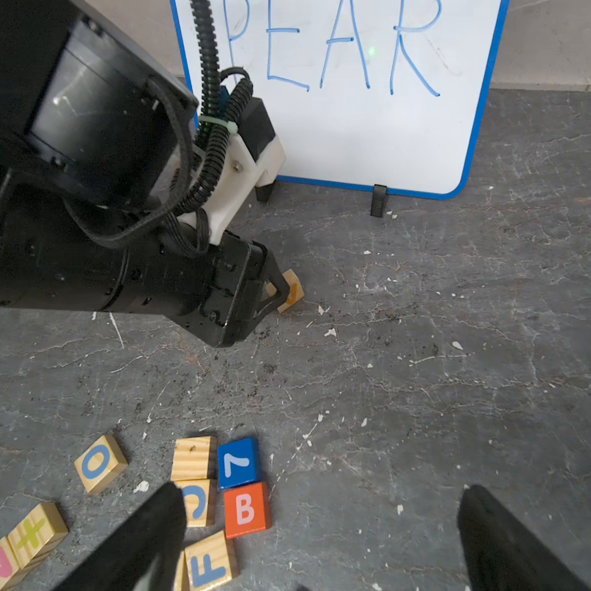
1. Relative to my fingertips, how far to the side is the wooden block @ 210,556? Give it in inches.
left: 3.2
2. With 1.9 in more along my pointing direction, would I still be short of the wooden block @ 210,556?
Yes
